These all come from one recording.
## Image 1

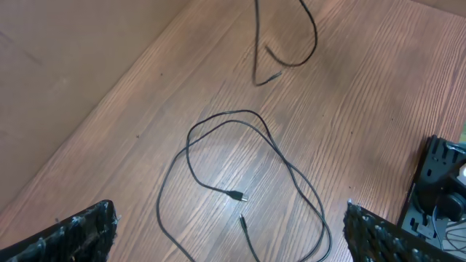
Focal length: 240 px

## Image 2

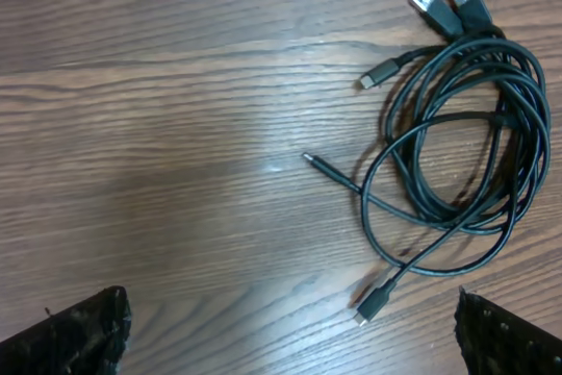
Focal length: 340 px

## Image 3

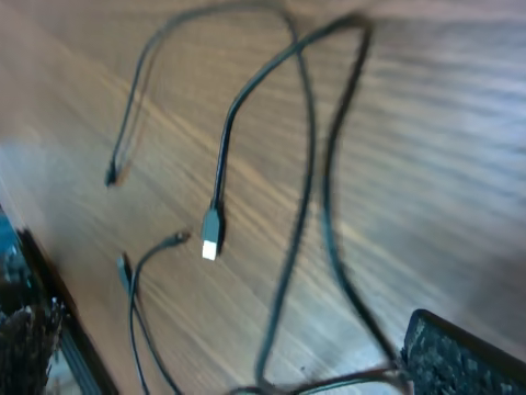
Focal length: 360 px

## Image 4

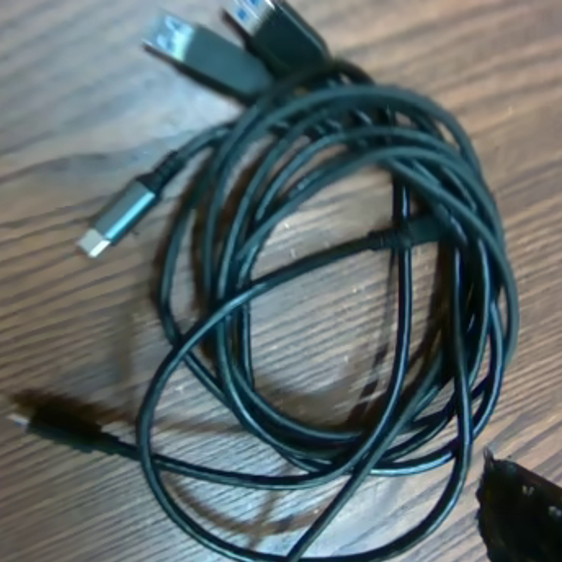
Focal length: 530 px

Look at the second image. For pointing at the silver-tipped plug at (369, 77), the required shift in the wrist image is up.
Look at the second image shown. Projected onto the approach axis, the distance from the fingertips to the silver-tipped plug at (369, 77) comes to 6 inches.
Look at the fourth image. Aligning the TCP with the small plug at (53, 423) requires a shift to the left.
